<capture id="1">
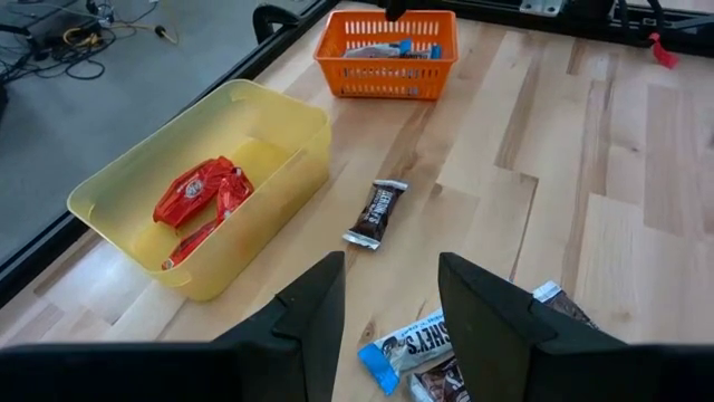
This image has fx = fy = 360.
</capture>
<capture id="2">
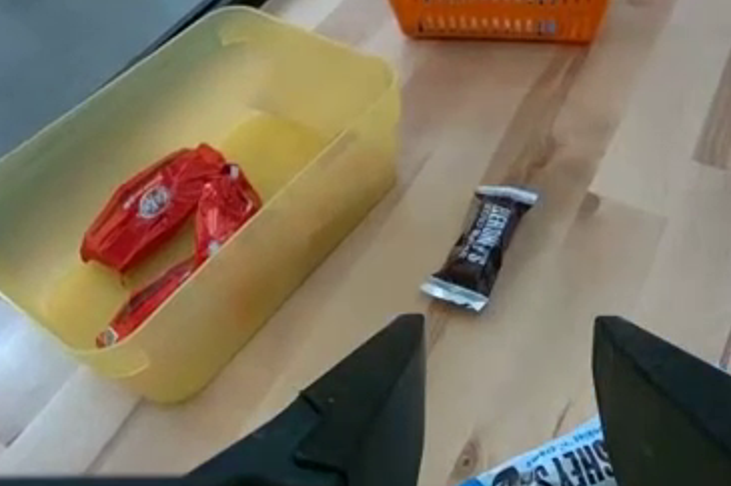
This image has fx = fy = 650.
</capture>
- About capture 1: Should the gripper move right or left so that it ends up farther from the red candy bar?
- right
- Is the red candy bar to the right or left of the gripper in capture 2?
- left
